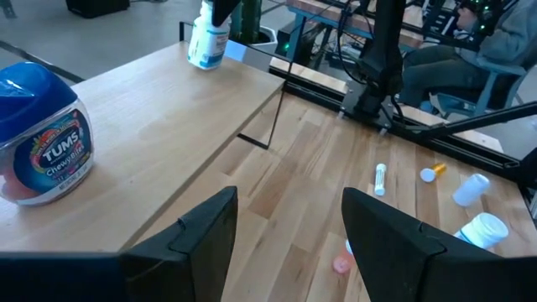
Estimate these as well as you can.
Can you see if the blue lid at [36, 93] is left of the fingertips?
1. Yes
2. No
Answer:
1. Yes
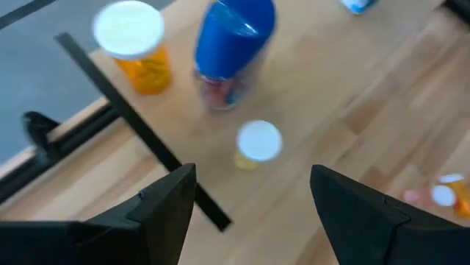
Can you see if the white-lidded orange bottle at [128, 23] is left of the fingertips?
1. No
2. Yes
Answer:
2. Yes
